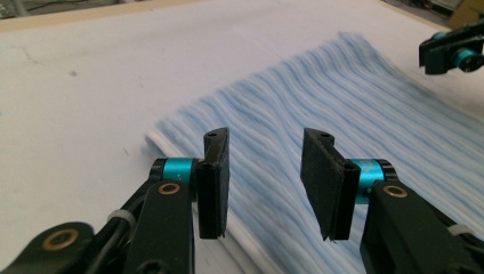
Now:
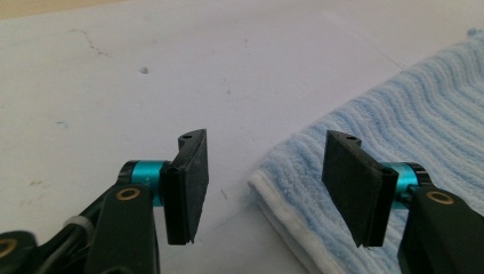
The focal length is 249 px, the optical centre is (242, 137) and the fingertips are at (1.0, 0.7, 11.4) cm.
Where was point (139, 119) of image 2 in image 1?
[65, 107]
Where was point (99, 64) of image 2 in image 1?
[34, 70]
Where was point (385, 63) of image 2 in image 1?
[274, 59]
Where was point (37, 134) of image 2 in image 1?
out of view
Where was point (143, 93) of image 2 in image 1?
[70, 89]
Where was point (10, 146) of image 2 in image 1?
out of view
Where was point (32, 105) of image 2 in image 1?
out of view
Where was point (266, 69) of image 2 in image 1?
[176, 68]
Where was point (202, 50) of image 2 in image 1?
[124, 57]
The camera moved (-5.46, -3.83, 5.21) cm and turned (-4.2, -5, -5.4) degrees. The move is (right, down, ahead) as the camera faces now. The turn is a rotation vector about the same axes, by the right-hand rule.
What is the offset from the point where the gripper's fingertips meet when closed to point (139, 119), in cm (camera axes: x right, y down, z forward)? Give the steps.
In image 1: (65, 107)
Lens distortion: small
With the camera's turn undone = (65, 107) rotated by (4.2, 5, 5.4) degrees = (98, 76)
Parallax in y = 76 - 119 = -43 px
Pixels from centre = 76 - 137 = -61 px
Depth = (focal length × move down - pixels from centre × move ahead) / parallax = (249 × (-3.83) - (-61) × 5.21) / (-43) = (-953.67 - (-317.81)) / (-43) = -635.86 / (-43) = 14.8 cm
Right of the camera = (x - centre x) × depth / focal length = (139 - 242) × 14.8 / 249 = -6.1 cm
Down from the camera = (y - centre y) × depth / focal length = (119 - 137) × 14.8 / 249 = -1.1 cm
From the fingertips = (right, down, depth) - fingertips = (-6.1, -1.1, 14.8) - (1.0, 0.7, 11.4) = (-7.1, -1.8, 3.4) cm
Between the fingers? no
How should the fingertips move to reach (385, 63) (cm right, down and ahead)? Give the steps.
In image 1: (274, 59)
Lens distortion: small
With the camera's turn undone = (274, 59) rotated by (4.2, 5, 5.4) degrees = (306, 42)
Parallax in x = 306 - 385 = -79 px
Pixels from centre = 306 - 242 = 64 px
Depth = (focal length × move right - pixels from centre × move ahead) / parallax = (249 × (-5.46) - 64 × 5.21) / (-79) = (-1359.54 - 333.44) / (-79) = -1692.98 / (-79) = 21.4 cm
Right of the camera = (x - centre x) × depth / focal length = (385 - 242) × 21.4 / 249 = 12.3 cm
Down from the camera = (y - centre y) × depth / focal length = (63 - 137) × 21.4 / 249 = -6.4 cm
From the fingertips = (right, down, depth) - fingertips = (12.3, -6.4, 21.4) - (1.0, 0.7, 11.4) = (11.3, -7.1, 10.0) cm
Between the fingers? no
